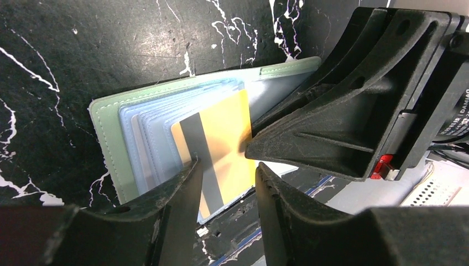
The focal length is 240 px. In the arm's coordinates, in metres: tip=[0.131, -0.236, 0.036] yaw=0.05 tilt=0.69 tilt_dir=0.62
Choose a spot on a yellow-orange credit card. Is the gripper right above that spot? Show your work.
Yellow-orange credit card: at (212, 136)
Going straight down, the gripper lands at: (217, 155)
Gap right in the image: about -0.002 m
Gap up in the image: about 0.015 m
Image right, in the arm's axes = (cos(yaw), sin(yaw)) = (cos(0.05), sin(0.05)) = (0.999, 0.050)
Image up, in the arm's axes = (-sin(yaw), cos(yaw)) = (-0.050, 0.999)
Move = gap right * image right + gap up * image up = -0.002 * (0.999, 0.050) + 0.015 * (-0.050, 0.999) = (-0.003, 0.015) m
Goal = tip + move = (0.131, -0.236) + (-0.003, 0.015) = (0.128, -0.221) m
Length of the move = sqrt((-0.003)^2 + 0.015^2) = 0.015 m
Lined up (within 0.02 m)? 0.015 < 0.02, so yes
